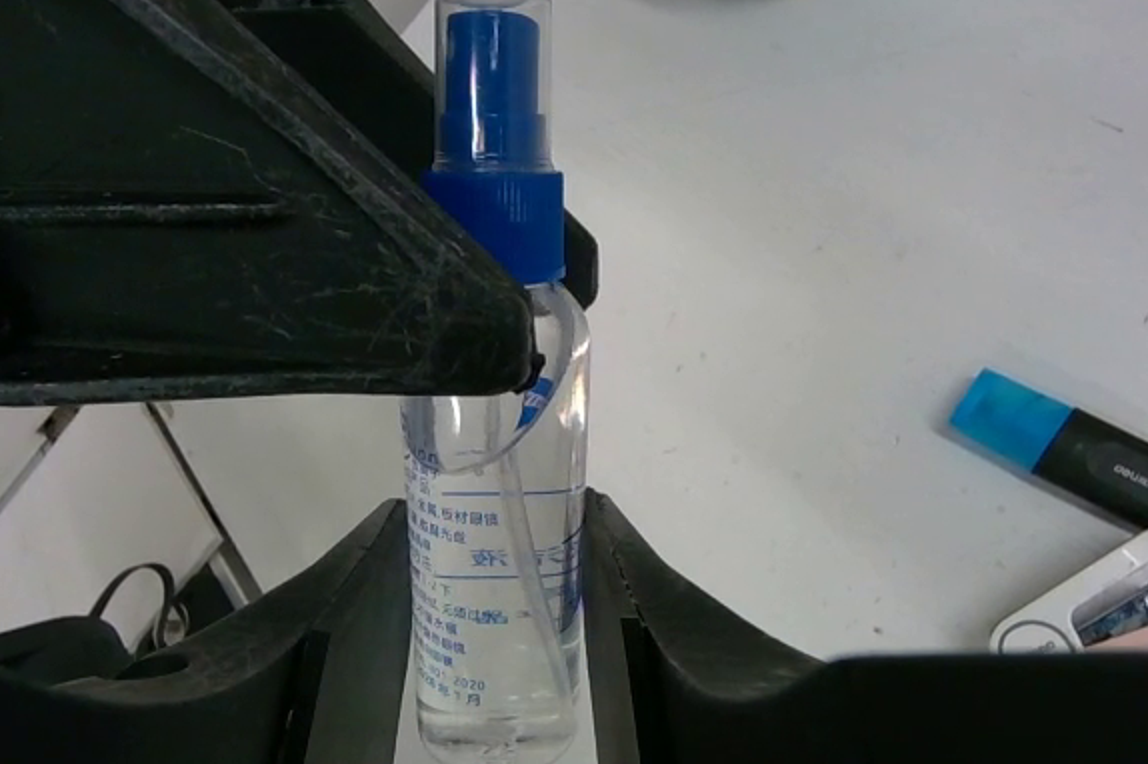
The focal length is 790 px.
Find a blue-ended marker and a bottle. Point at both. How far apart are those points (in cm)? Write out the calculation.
Blue-ended marker: pixel (1069, 447), depth ≈ 26.6 cm
Bottle: pixel (495, 465), depth ≈ 12.0 cm
Gap in the image plane ≈ 19.0 cm
Depth gap = 26.6 - 12.0 = 14.6 cm
Distance = sqrt(gap in the image plane^2 + depth gap^2) = sqrt(19.0^2 + 14.6^2) = 24.0 cm
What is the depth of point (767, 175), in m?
0.369
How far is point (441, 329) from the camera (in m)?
0.099
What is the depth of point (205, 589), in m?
0.468
